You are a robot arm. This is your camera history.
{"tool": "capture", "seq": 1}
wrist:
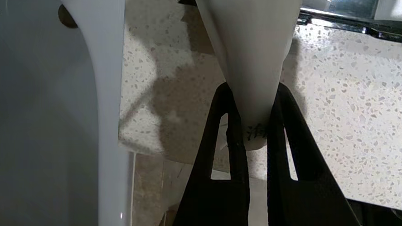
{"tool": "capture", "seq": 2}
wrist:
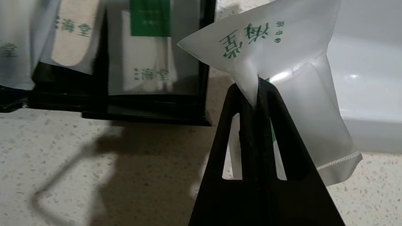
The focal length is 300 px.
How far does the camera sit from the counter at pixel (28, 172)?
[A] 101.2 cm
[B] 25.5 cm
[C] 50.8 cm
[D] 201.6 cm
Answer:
[B]
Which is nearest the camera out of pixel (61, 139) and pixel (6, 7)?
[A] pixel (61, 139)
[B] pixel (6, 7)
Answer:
[B]
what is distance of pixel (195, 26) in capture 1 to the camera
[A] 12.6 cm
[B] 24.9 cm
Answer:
[B]
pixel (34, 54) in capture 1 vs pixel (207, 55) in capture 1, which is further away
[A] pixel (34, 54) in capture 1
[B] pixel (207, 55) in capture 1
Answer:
[A]
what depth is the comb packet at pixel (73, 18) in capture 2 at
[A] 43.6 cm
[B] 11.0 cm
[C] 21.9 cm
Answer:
[C]
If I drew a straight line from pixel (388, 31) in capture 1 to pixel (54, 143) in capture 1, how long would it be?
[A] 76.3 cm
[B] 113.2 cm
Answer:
[B]
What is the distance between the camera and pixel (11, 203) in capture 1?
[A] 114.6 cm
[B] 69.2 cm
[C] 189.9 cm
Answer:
[A]
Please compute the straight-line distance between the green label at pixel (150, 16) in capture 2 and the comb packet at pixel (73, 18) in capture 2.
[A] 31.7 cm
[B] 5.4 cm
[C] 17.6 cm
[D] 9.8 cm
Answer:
[B]
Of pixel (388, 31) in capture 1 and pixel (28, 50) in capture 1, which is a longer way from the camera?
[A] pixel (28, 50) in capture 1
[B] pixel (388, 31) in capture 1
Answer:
[A]
